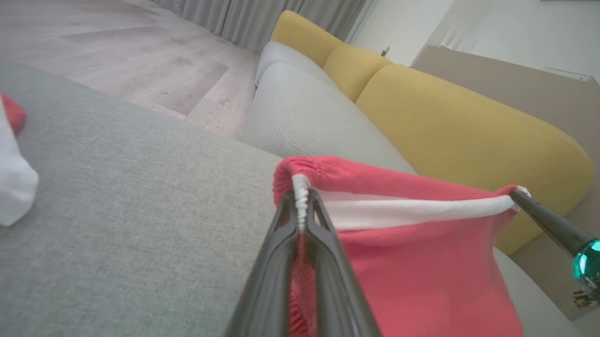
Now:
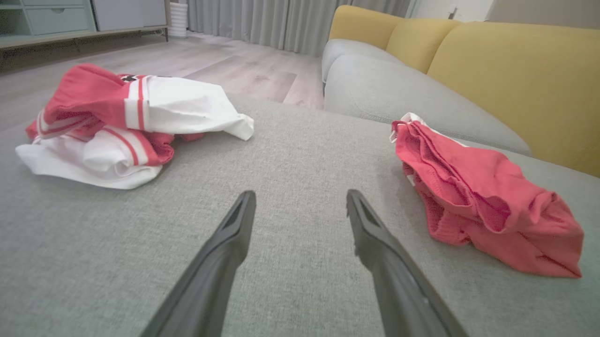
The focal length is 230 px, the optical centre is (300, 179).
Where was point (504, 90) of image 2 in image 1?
[419, 138]
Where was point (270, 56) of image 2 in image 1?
[202, 39]
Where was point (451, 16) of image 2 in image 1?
[383, 53]
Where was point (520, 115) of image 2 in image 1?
[429, 166]
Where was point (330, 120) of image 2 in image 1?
[227, 167]
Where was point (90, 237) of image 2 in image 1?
out of view
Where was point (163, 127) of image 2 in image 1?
out of view
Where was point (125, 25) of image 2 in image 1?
out of view
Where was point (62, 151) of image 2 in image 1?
out of view
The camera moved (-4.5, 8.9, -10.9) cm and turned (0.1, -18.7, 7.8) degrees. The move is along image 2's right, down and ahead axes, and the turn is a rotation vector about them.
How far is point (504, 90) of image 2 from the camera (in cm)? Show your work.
Same point in image 1: (419, 138)
Lens distortion: too large to triangulate
Depth by eye ≈ 81.4 cm
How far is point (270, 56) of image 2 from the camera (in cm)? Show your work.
Same point in image 1: (202, 39)
Lens distortion: small
Corrected for the turn = (202, 39) rotated by (-0.1, 18.7, -7.8) degrees = (266, 60)
Parallax in x = 266 - 270 = -4 px, too small to triangulate
Depth by eye ≈ 268.6 cm
